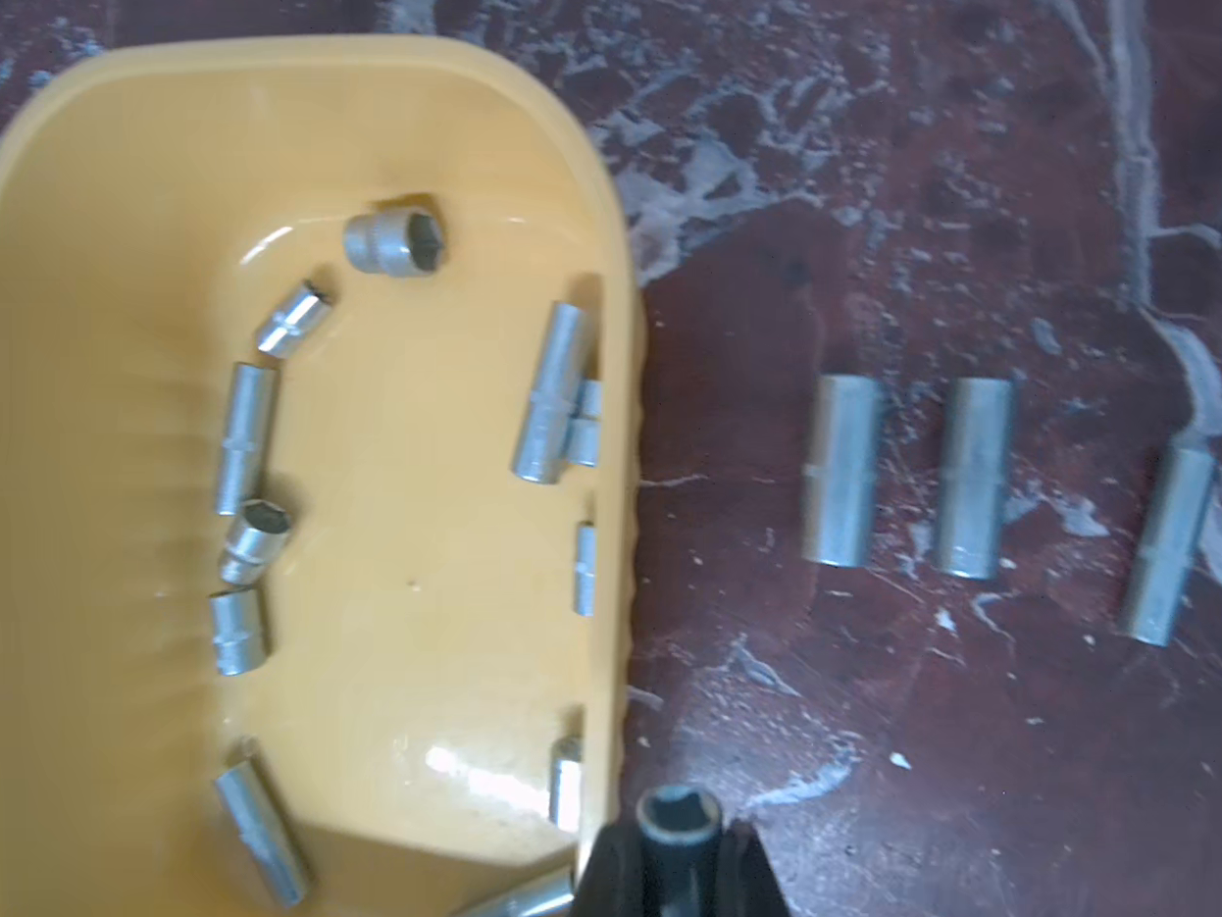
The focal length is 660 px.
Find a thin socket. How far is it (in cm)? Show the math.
Pixel: (840, 457)
Edge pixels: (804, 468), (875, 472)
Span in the image = sqrt((875 - 804)^2 + (472 - 468)^2) = 71 px
Actual span: about 1.8 cm
Distance from the camera = focal length * actual span / span in the image = 660 * 1.8 / 71 = 16.7 cm
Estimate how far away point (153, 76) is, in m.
0.148
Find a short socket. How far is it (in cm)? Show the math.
Pixel: (259, 527)
Edge pixels: (232, 584), (273, 503)
Span in the image = sqrt((273 - 232)^2 + (584 - 503)^2) = 91 px
Actual span: about 2.7 cm
Distance from the camera = focal length * actual span / span in the image = 660 * 2.7 / 91 = 19.6 cm
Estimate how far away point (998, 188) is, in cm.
17.8
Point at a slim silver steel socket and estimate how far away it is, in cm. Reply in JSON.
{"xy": [972, 502], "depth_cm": 17.0}
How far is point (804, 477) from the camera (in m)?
0.191
